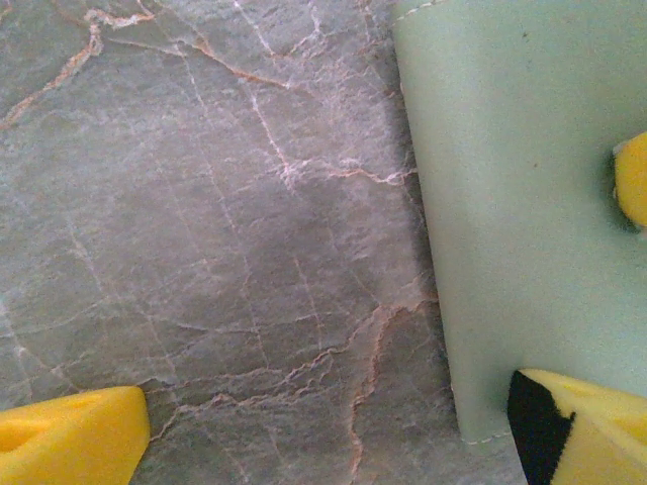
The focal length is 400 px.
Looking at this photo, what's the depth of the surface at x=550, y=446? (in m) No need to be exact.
That's 0.08 metres.

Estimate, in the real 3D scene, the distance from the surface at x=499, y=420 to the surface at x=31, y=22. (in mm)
The distance is about 141 millimetres.

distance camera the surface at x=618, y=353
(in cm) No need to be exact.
It's 10 centimetres away.

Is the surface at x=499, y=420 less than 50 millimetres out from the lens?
no

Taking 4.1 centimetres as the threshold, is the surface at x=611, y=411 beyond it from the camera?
yes

